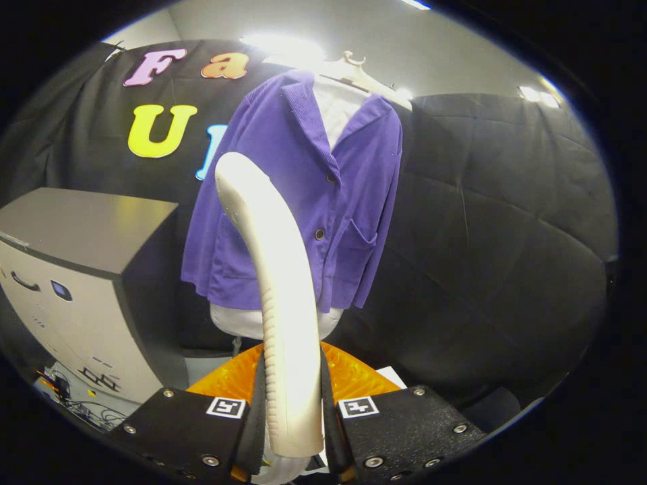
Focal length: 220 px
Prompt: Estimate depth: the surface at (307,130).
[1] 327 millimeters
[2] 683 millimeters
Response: [1] 327 millimeters

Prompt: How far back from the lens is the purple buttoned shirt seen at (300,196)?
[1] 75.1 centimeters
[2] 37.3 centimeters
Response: [2] 37.3 centimeters

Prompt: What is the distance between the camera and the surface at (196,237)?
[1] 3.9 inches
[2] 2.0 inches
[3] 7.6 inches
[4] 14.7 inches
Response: [4] 14.7 inches

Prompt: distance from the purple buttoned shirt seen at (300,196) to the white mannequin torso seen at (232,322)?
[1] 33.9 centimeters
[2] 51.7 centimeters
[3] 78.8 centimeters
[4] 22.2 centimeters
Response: [1] 33.9 centimeters

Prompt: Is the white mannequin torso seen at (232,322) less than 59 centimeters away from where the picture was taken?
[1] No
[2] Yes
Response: [2] Yes

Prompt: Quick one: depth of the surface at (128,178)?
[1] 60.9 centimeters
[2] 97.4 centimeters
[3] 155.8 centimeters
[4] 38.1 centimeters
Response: [1] 60.9 centimeters

